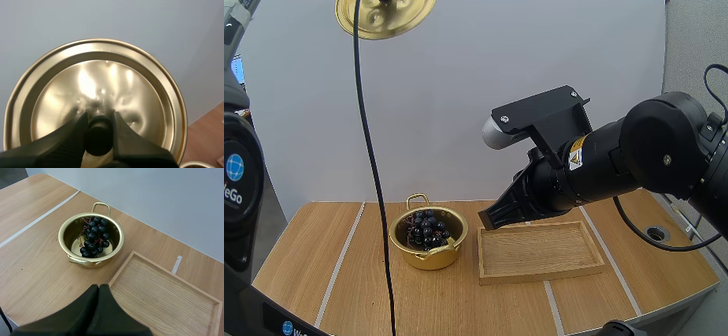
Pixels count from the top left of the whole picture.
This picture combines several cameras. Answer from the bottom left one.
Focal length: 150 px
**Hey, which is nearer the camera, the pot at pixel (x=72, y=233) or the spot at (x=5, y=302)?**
The spot at (x=5, y=302)

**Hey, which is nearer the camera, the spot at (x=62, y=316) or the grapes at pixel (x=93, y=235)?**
The spot at (x=62, y=316)

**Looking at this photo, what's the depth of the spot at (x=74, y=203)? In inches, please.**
21.9 in

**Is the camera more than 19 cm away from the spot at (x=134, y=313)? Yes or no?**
Yes

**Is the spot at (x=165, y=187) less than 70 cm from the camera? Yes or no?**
Yes

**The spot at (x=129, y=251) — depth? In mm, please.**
452 mm

